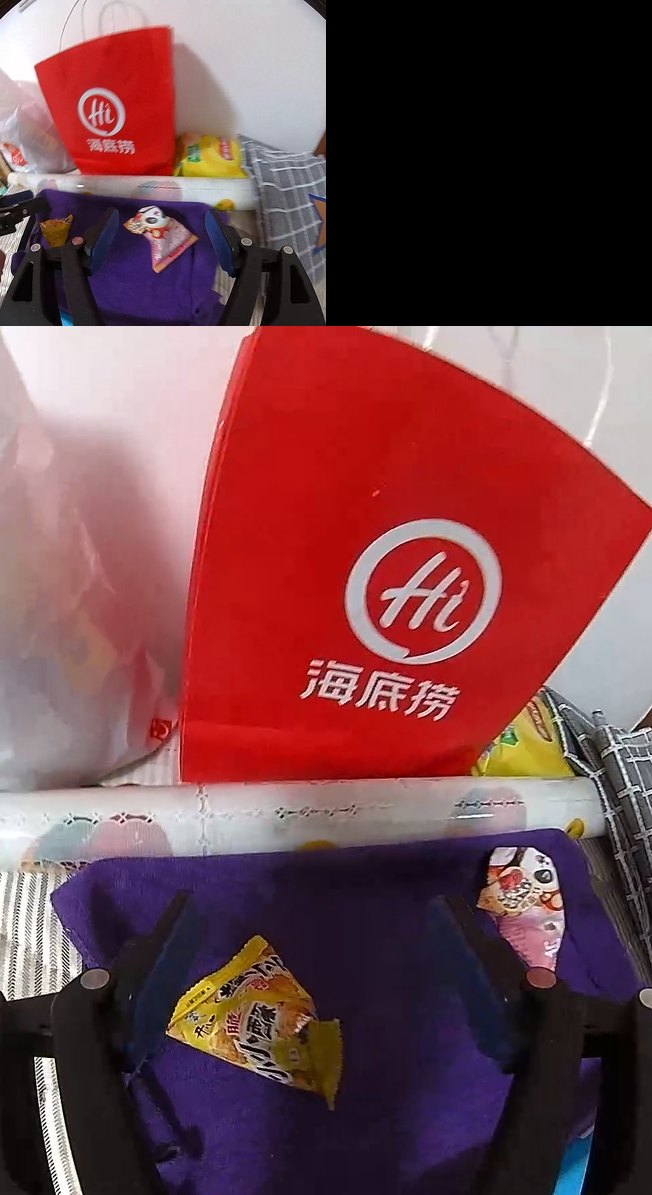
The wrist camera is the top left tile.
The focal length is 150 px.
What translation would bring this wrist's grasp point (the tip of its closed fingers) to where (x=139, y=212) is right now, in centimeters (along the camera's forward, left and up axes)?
(8.8, 3.4, -2.8)

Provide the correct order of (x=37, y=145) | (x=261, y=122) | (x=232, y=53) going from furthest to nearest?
1. (x=261, y=122)
2. (x=37, y=145)
3. (x=232, y=53)

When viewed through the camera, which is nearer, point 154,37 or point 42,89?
point 154,37

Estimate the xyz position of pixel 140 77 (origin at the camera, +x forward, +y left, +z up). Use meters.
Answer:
(0.169, 0.028, 0.106)

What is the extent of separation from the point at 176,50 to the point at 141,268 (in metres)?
0.366

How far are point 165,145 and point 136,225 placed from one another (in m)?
0.127

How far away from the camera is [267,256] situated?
5.7 centimetres

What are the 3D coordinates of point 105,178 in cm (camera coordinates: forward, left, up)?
(26.6, 10.4, -2.7)

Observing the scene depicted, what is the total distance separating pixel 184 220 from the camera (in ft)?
0.755

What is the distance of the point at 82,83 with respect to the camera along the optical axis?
7.14 inches

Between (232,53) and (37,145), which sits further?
(37,145)

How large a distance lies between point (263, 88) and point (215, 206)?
26.3cm

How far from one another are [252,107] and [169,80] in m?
0.223

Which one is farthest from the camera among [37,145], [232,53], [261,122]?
[261,122]

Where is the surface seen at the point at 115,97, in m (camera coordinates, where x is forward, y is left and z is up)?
(0.194, 0.065, 0.092)

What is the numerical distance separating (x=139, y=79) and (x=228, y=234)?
0.186m

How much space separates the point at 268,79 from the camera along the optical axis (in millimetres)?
230

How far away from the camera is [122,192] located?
0.250m

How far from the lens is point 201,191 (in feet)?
0.805

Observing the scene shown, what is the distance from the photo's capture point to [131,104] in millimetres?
199

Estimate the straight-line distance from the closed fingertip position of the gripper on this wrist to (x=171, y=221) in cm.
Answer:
8.6

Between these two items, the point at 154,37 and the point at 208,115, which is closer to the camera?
the point at 154,37

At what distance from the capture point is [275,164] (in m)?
0.252

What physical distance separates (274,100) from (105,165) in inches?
15.45

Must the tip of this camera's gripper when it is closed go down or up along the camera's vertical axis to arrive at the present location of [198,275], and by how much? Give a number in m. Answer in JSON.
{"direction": "down", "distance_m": 0.105}

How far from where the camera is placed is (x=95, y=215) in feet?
0.803

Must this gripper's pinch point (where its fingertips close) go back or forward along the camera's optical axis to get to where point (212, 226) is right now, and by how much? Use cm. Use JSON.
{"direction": "back", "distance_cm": 3.5}
